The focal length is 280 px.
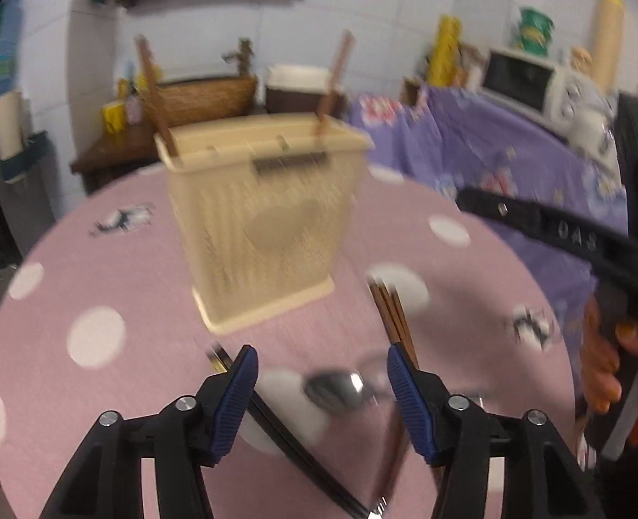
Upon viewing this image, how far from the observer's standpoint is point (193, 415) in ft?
0.22

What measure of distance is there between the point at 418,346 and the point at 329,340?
0.275 feet

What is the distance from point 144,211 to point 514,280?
0.55 m

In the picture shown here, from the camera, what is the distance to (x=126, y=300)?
23.2 cm

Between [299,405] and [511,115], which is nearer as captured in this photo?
[299,405]

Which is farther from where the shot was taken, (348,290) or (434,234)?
(434,234)

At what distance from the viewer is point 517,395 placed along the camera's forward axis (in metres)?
0.20

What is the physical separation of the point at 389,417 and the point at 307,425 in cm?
6.3

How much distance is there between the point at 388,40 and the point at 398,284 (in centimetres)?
123.0

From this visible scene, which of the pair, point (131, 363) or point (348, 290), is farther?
point (348, 290)

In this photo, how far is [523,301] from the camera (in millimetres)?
304

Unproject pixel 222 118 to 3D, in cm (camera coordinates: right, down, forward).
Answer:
(-27.1, -40.1, 69.0)

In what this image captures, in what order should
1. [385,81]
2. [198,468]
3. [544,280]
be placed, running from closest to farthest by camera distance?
[198,468]
[544,280]
[385,81]

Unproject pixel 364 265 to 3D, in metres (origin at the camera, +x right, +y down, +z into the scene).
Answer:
(0.052, 0.006, 0.317)

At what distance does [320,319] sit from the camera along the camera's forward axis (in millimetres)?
250

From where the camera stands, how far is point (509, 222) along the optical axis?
0.13 metres

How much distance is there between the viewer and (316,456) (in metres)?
0.16

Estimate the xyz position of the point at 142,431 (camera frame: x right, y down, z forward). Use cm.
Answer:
(-5.4, 5.0, 6.0)

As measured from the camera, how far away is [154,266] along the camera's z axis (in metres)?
0.27

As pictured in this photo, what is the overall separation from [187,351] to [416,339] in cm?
20.3

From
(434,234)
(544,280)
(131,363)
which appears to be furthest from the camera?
(544,280)

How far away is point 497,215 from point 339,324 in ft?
0.53

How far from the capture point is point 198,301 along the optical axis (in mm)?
245
